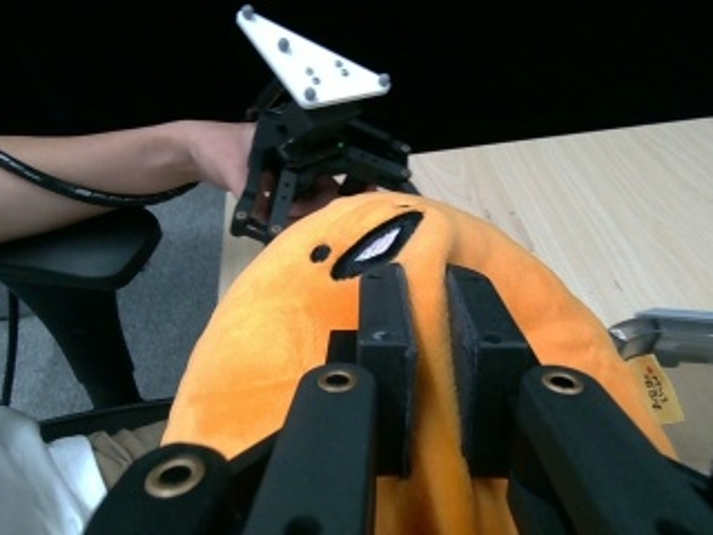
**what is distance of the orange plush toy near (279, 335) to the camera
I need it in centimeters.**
9.7 centimeters

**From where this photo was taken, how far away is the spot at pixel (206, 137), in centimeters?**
36.3 centimeters

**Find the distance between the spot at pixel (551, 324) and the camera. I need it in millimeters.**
106 millimeters

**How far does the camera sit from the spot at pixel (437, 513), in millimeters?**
74 millimeters

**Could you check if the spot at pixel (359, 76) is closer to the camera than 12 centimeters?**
no

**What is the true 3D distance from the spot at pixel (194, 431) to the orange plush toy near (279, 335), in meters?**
0.023 meters

